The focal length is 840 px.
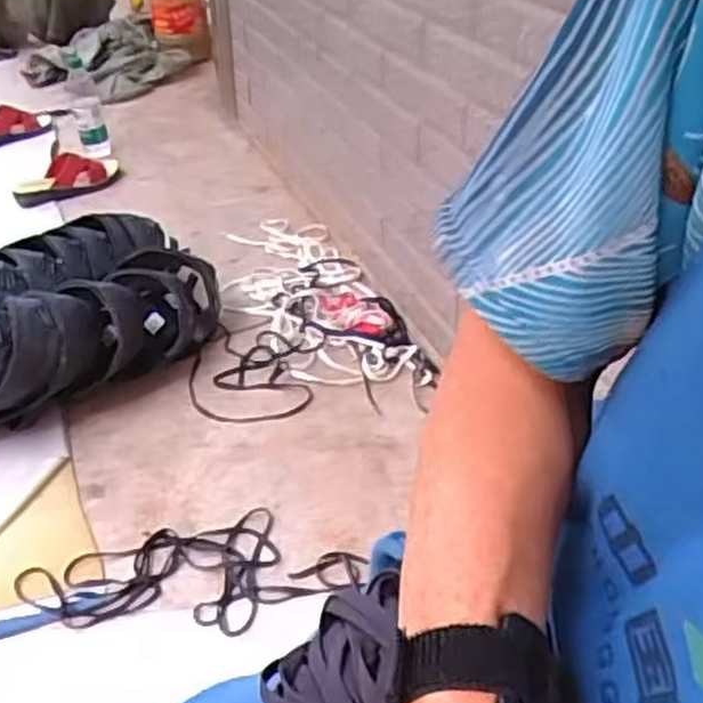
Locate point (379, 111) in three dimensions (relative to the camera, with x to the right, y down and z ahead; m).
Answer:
(0.042, -0.366, 1.255)

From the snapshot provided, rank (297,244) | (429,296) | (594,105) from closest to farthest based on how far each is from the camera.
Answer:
(594,105) → (429,296) → (297,244)

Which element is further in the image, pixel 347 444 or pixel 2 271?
pixel 2 271

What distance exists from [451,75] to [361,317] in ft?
1.45

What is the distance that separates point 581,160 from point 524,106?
0.094 feet

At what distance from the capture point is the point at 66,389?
1147mm

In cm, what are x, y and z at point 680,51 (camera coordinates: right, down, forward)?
(9.4, -8.6, 23.8)

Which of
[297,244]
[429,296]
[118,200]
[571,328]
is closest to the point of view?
[571,328]

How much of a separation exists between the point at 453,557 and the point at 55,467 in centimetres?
95.7

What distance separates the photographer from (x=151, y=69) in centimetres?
254.7

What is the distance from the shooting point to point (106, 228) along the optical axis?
4.602 feet

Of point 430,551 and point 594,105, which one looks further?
point 430,551

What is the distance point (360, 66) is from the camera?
1306mm

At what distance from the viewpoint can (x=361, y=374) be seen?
4.110 ft

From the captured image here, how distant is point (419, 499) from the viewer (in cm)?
31.2

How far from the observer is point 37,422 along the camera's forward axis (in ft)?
3.84

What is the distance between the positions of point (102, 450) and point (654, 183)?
3.343ft

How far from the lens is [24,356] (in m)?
1.08

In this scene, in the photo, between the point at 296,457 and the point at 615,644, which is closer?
the point at 615,644

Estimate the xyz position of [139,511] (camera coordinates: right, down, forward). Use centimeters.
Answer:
(-26.7, 20.0, 105.7)

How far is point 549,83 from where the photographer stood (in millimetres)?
274

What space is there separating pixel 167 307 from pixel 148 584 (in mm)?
526

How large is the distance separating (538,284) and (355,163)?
1180 millimetres
